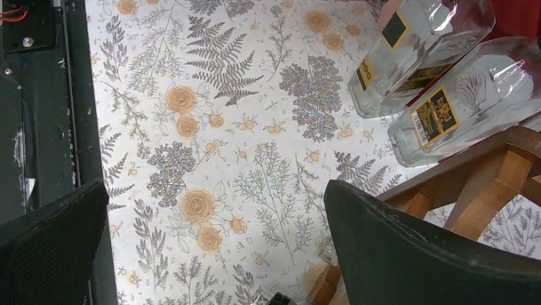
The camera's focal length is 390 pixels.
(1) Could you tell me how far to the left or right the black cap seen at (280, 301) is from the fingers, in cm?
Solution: It comes to 4.9 cm right.
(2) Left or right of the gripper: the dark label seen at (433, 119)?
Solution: Right, I think.
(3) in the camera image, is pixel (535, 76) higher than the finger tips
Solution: Yes.
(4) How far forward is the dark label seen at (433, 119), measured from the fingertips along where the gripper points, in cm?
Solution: I'd say 20.1 cm.
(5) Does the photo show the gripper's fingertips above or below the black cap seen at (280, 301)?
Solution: In the photo, the gripper's fingertips are above the black cap seen at (280, 301).
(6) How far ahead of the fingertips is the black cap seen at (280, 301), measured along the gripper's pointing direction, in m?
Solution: Roughly 0.016 m ahead of the tips.
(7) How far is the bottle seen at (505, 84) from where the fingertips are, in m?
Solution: Around 0.313 m to the bottle seen at (505, 84).
